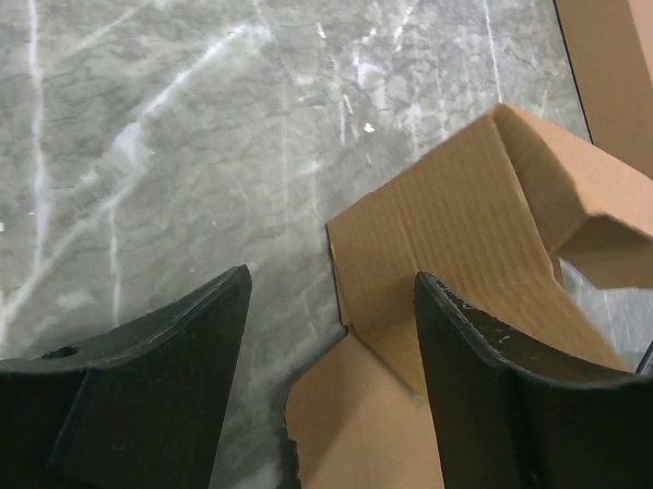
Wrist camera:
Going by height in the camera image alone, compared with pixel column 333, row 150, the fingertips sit lower.
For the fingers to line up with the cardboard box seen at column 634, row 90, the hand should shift 27.5 centimeters to the right.
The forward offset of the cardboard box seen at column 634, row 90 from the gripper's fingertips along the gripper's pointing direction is 28.1 centimeters.
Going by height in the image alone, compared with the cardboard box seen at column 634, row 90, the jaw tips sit lower.
